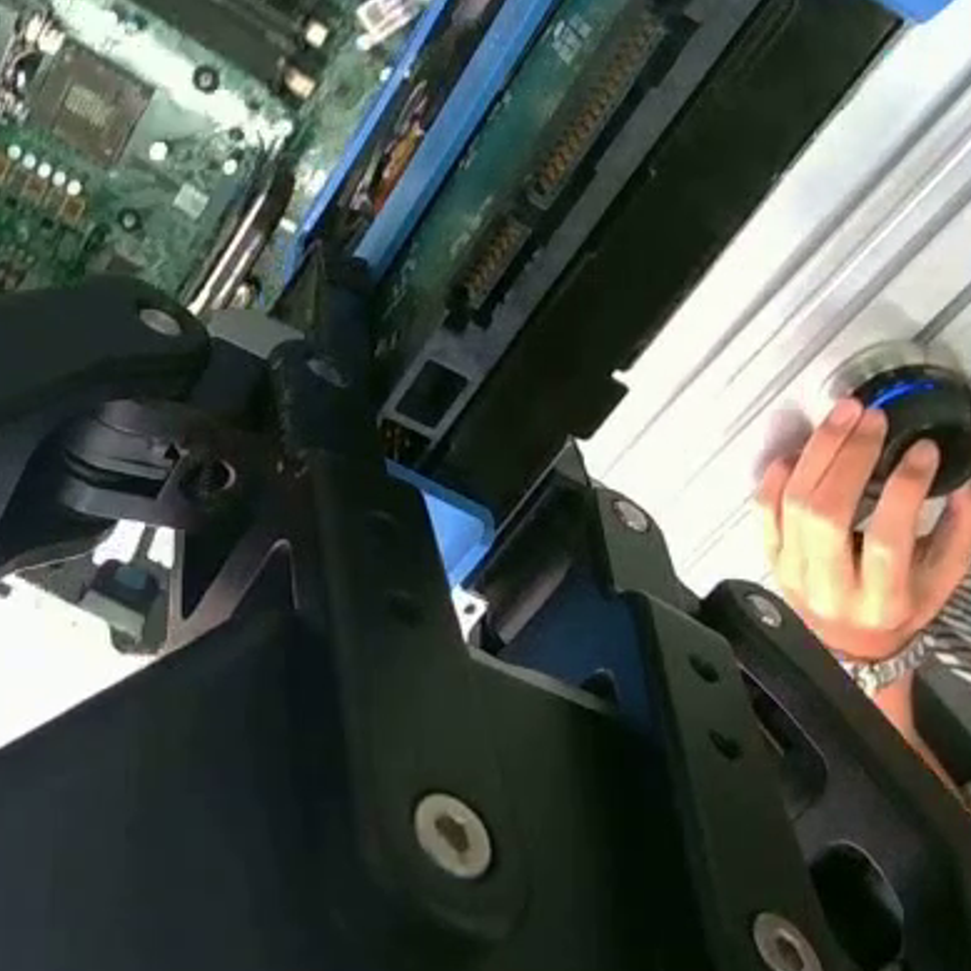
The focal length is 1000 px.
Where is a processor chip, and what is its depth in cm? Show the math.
Location: (91, 98)
Edge pixels: (40, 76), (131, 128)
Size in pixels = √((131 - 40)² + (128 - 76)²) = 105 px
Real size ≈ 4.3 cm
Distance from the camera = focal length × real size / size in pixels = 1000 × 4.3 / 105 = 41.0 cm
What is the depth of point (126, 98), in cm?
42.4
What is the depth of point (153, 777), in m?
0.066
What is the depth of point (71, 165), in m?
0.442
